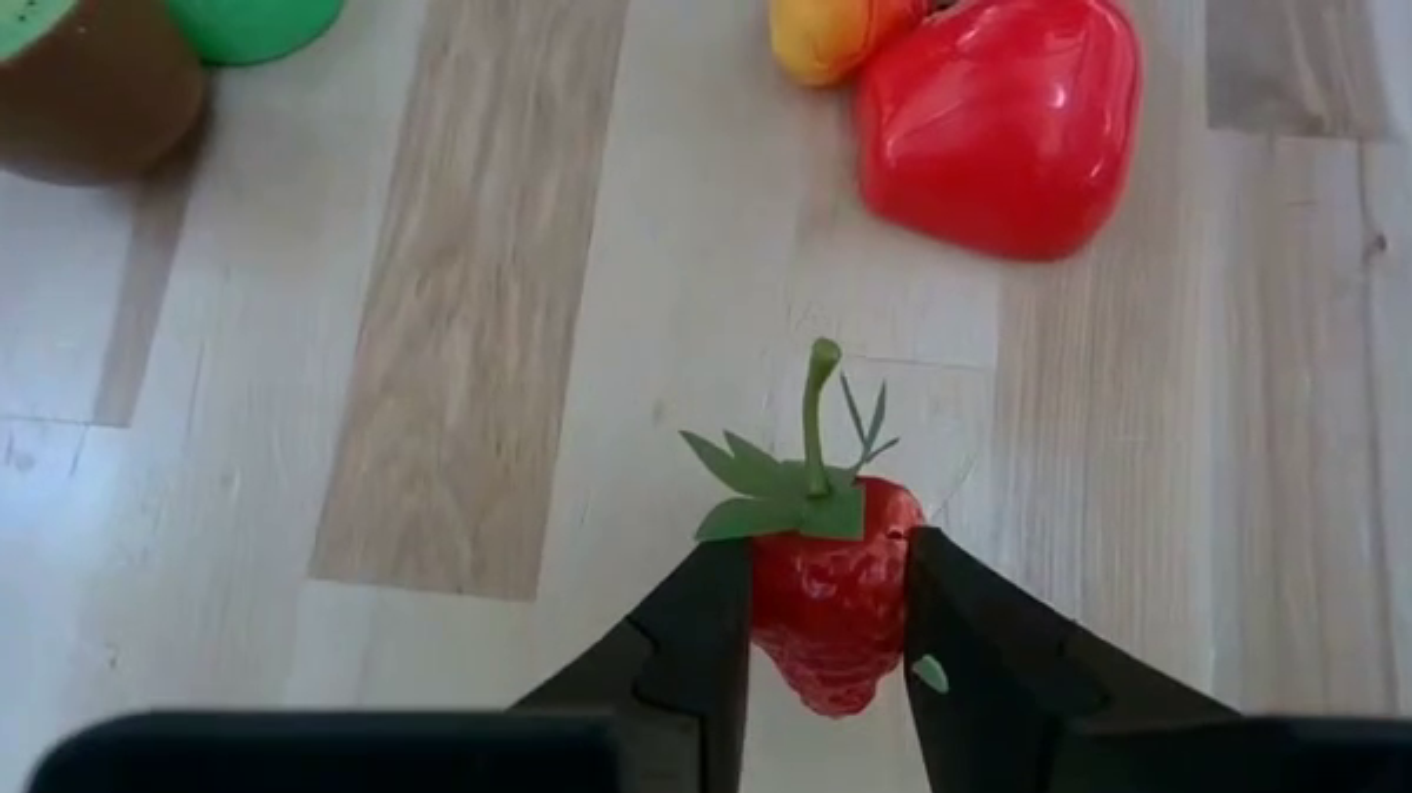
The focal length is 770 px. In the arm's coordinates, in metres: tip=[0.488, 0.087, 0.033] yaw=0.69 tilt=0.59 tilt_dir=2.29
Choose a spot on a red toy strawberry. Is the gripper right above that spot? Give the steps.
Red toy strawberry: pixel (822, 598)
Where the gripper would land: (827, 554)
Error right in the picture: about -0.002 m
Error up in the picture: about -0.007 m
Picture right, in the arm's axes = (cos(yaw), sin(yaw)) = (cos(0.69), sin(0.69)) = (0.771, 0.637)
Picture up, in the arm's axes = (-sin(yaw), cos(yaw)) = (-0.637, 0.771)
Move = error right * picture right + error up * picture up = -0.002 * (0.771, 0.637) + (-0.007) * (-0.637, 0.771) = (0.003, -0.007) m
Goal = tip + move = (0.488, 0.087) + (0.003, -0.007) = (0.491, 0.080) m
Distance to move = sqrt(0.003^2 + (-0.007)^2) = 0.008 m
Lined up (within 0.02 m)? 0.008 < 0.02, so yes
